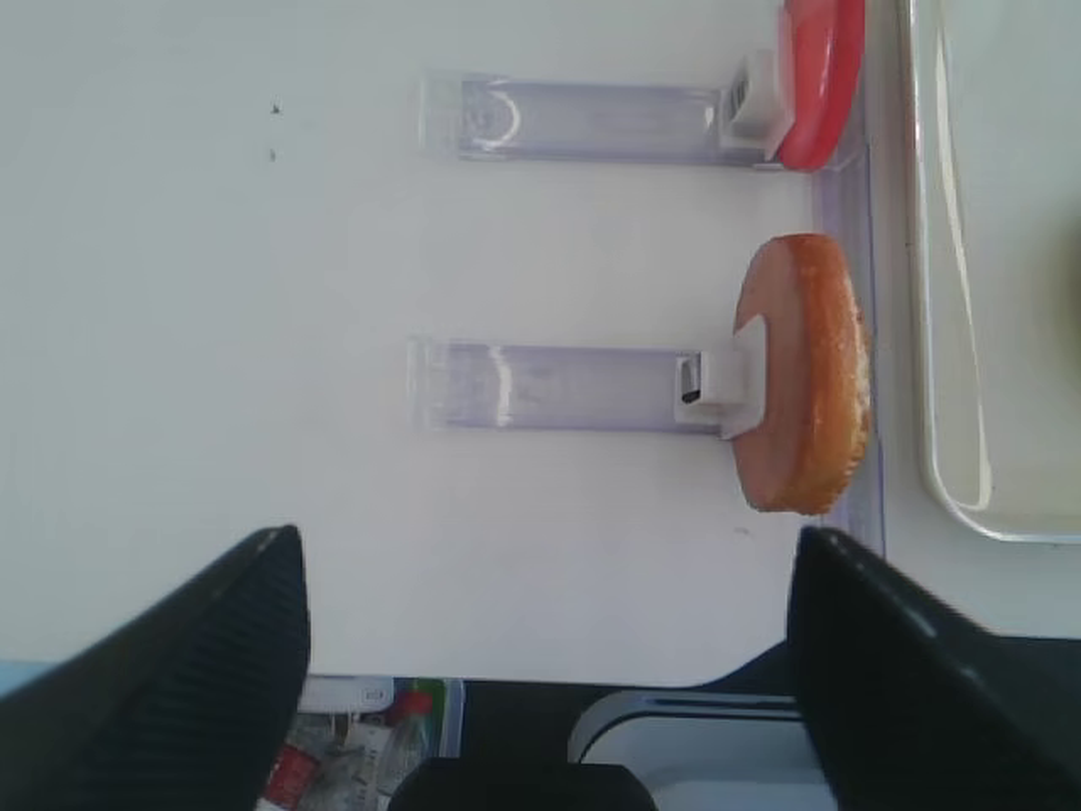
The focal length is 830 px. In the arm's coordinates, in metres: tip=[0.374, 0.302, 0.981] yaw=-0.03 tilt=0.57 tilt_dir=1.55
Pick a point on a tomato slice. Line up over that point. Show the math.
Tomato slice: at (823, 110)
Going straight down, the gripper lands at: (544, 542)
Gap right in the picture ≈ 0.099 m
Gap up in the picture ≈ 0.148 m
Picture right, in the arm's axes = (cos(yaw), sin(yaw)) = (cos(-0.03), sin(-0.03)) = (1.000, -0.030)
Picture up, in the arm's axes = (-sin(yaw), cos(yaw)) = (0.030, 1.000)
Move = gap right · picture right + gap up · picture up = 0.099 · (1.000, -0.030) + 0.148 · (0.030, 1.000) = (0.103, 0.145) m
Goal = tip + move = (0.374, 0.302) + (0.103, 0.145) = (0.477, 0.447) m
Length of the move = √(0.103² + 0.145²) = 0.178 m
Lined up before moving (within 0.02 m)? 0.178 ≥ 0.02, so no
